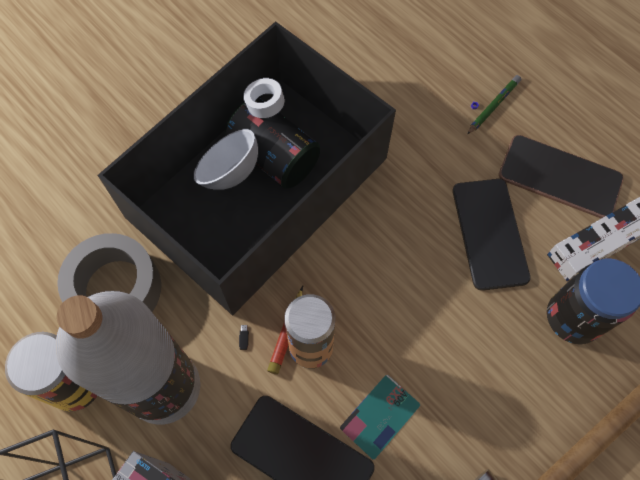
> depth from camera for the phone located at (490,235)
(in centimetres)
86.3
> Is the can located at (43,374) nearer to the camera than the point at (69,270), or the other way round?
can located at (43,374)
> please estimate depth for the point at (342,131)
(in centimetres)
92.8
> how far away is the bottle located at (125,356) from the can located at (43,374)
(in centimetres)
18.0
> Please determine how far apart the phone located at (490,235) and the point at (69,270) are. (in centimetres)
52.7
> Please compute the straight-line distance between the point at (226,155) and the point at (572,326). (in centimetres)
47.3
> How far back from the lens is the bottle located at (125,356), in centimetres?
55.2
